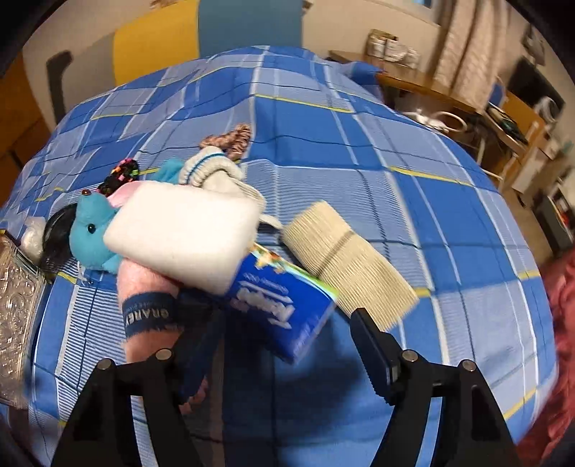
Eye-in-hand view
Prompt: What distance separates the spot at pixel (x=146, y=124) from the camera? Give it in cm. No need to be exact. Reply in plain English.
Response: 37 centimeters, roughly.

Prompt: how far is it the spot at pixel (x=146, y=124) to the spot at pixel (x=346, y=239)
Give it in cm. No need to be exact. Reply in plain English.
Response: They're about 51 centimeters apart.

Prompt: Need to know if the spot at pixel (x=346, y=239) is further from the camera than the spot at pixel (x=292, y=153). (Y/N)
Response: N

